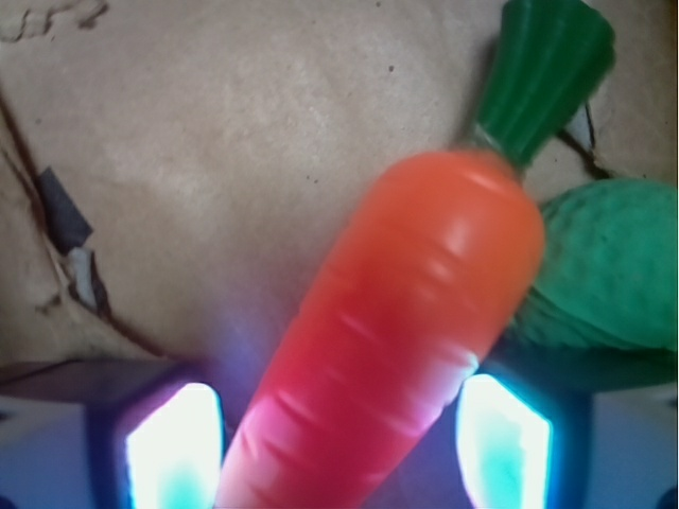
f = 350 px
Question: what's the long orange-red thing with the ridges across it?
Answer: a toy carrot

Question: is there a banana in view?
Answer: no, there isn't

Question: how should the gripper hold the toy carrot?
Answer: gently, across its thick body

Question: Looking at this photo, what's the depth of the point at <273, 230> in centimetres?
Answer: 6.4 centimeters

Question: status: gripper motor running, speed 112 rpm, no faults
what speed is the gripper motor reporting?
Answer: 112 rpm

